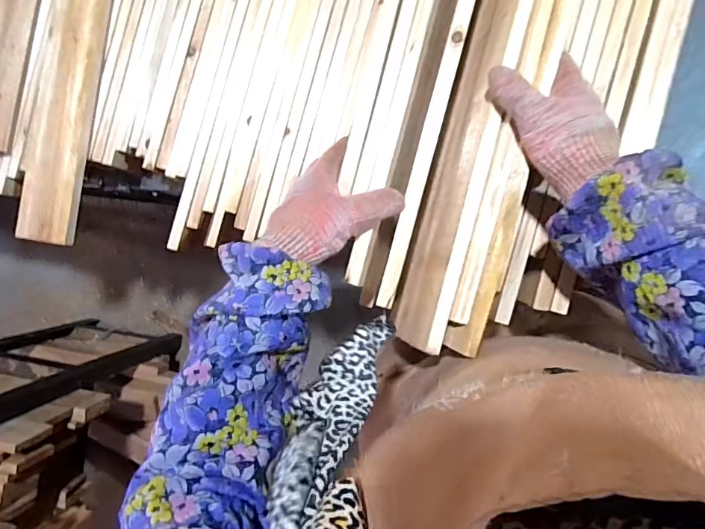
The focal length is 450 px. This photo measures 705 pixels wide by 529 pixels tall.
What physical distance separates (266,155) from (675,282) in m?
0.39

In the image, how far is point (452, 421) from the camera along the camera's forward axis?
0.26 metres

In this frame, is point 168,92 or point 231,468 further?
point 168,92

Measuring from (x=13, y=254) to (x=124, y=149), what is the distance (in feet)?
3.64

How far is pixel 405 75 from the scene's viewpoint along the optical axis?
426 mm

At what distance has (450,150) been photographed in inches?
18.47

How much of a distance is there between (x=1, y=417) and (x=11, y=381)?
0.19 metres

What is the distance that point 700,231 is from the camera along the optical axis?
0.34 metres

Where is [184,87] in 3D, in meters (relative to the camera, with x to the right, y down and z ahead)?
(-0.209, -0.220, 0.522)

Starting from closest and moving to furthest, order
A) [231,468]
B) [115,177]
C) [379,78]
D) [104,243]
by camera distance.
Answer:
[231,468]
[379,78]
[115,177]
[104,243]

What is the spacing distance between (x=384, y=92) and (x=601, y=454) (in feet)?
1.15

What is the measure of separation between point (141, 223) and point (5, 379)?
553 millimetres

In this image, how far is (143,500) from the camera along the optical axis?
30.2cm

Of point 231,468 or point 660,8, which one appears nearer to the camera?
point 231,468

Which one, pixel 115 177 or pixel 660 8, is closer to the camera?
pixel 660 8

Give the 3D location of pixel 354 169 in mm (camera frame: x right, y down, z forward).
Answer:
(0, -93, 434)

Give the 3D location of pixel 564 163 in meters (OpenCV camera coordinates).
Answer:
(0.172, -0.086, 0.389)

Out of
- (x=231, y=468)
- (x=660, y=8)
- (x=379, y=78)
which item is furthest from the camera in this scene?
(x=660, y=8)

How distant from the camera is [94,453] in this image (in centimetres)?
97.6

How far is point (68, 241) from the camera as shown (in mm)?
518

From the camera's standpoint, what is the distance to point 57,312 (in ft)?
4.42

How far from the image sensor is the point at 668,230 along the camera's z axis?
0.35 m

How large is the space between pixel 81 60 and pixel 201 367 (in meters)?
0.43
